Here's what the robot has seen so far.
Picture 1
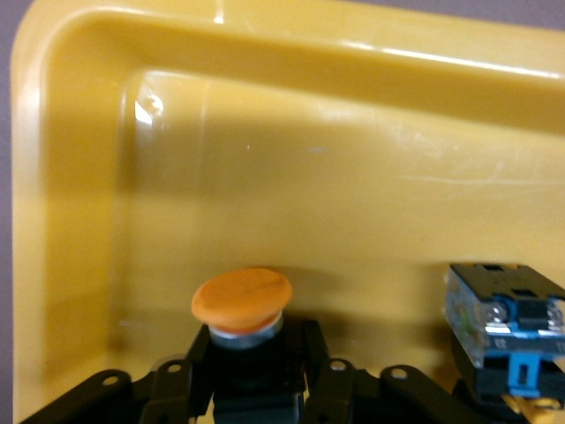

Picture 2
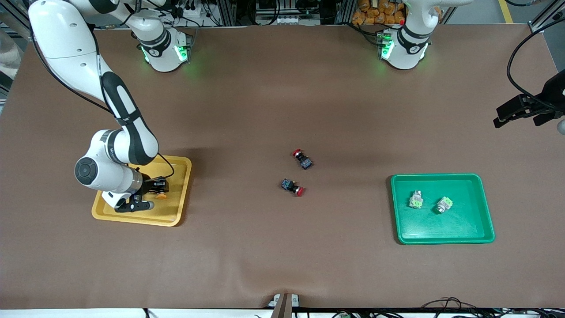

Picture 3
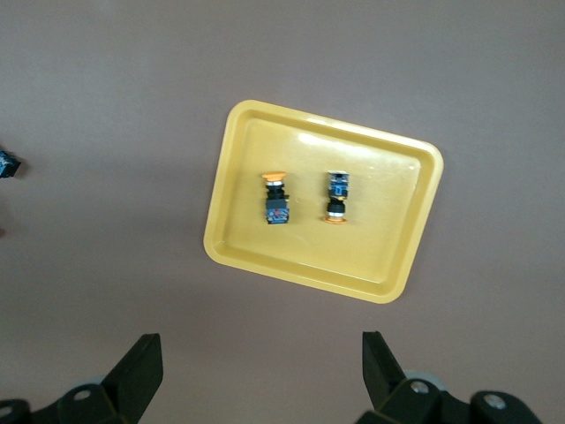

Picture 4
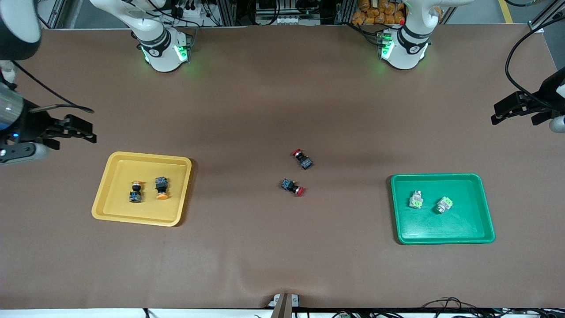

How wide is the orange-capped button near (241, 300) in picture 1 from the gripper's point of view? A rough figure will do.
Close to 38 mm.
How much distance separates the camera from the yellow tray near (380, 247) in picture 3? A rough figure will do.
Its depth is about 565 mm.
